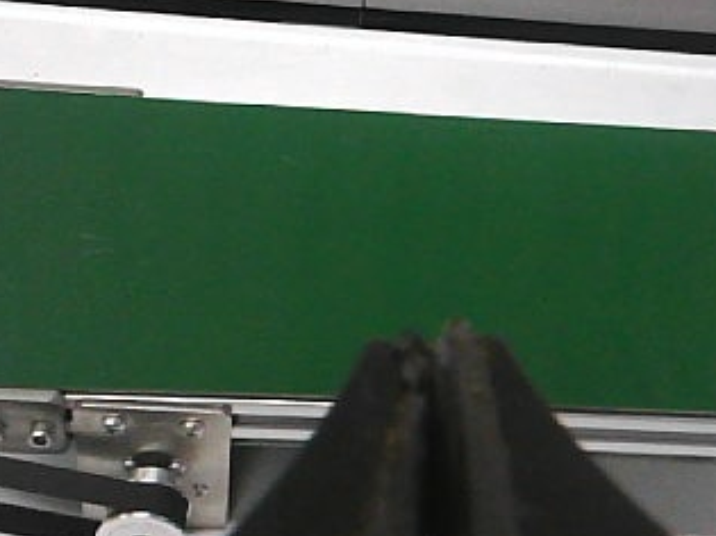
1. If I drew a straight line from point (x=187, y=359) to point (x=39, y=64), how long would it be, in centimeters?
approx. 27.4 cm
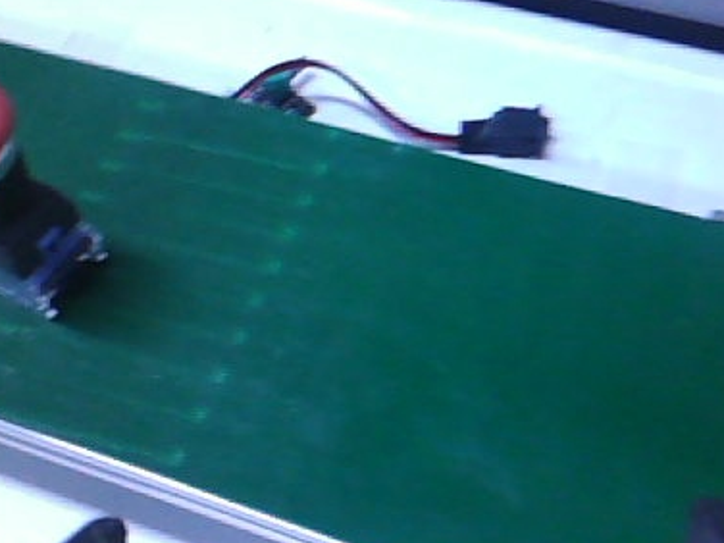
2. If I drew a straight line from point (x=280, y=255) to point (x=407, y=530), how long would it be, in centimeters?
approx. 10.5 cm
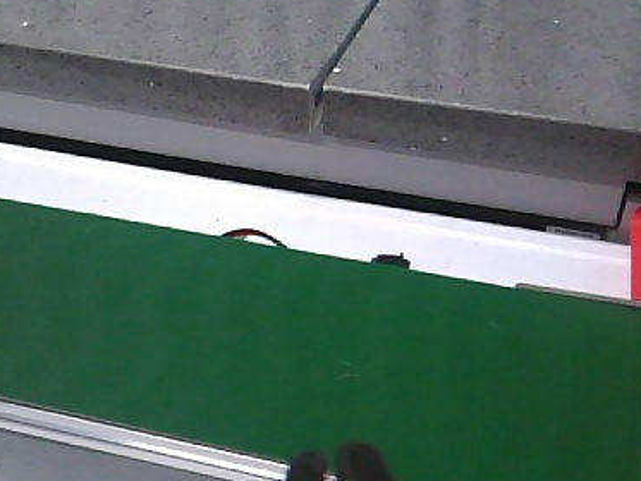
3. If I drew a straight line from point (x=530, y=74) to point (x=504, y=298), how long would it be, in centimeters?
approx. 22.4 cm
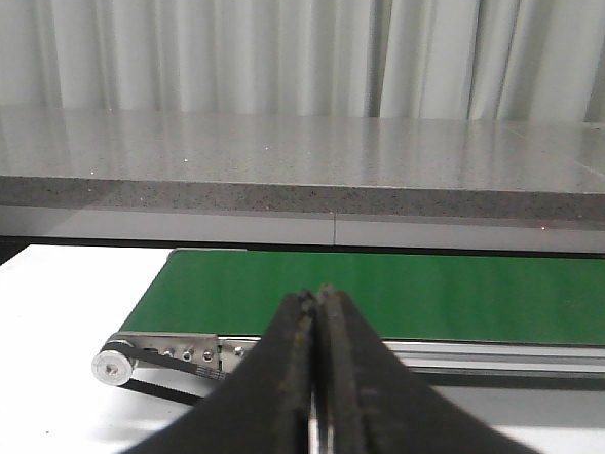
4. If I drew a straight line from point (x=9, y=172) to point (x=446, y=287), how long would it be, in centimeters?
approx. 58.4 cm
